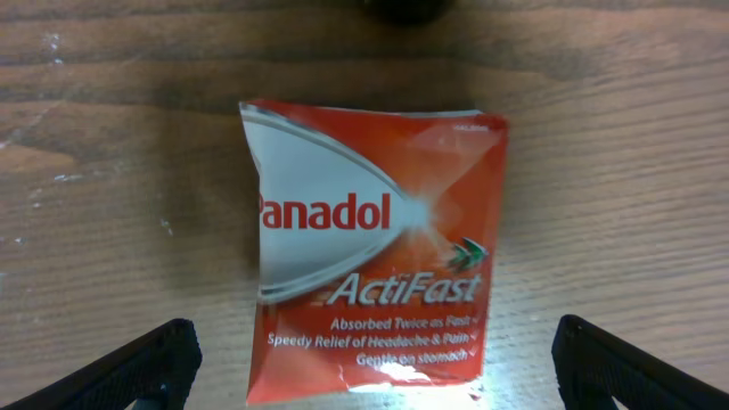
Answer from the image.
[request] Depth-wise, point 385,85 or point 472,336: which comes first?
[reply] point 472,336
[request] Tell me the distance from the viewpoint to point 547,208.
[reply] 130 mm
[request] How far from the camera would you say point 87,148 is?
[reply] 122 mm
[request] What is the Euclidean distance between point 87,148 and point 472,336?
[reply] 136 mm
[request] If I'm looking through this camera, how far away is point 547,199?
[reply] 130 mm
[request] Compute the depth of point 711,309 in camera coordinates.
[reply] 138 mm
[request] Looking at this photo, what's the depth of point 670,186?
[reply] 130 mm
